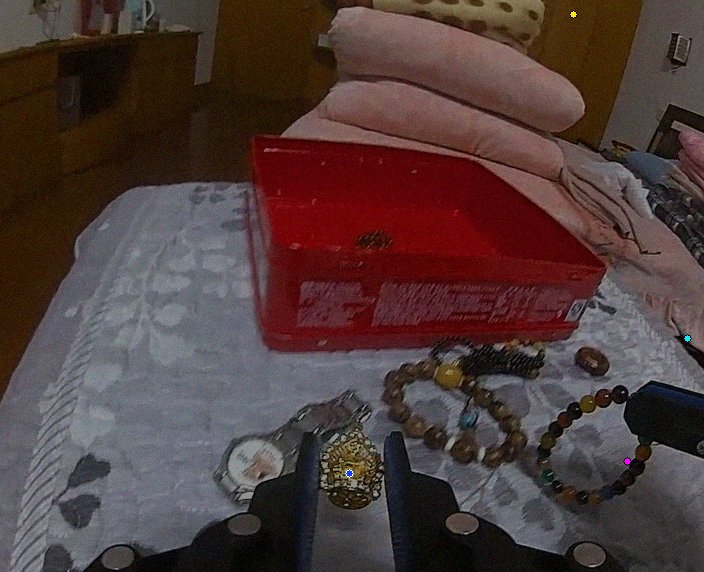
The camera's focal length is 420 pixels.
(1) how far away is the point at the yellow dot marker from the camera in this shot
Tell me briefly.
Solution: About 2.542 metres from the camera.
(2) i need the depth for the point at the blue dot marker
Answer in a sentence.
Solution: It's roughly 0.119 metres from the lens.
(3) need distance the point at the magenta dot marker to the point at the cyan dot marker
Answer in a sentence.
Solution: My estimate is 0.981 metres.
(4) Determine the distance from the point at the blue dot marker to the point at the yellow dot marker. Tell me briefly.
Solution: Somewhere around 3.802 metres.
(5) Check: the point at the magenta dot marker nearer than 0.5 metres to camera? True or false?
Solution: true
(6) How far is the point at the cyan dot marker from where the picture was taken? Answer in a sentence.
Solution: Its depth is about 0.860 metres.
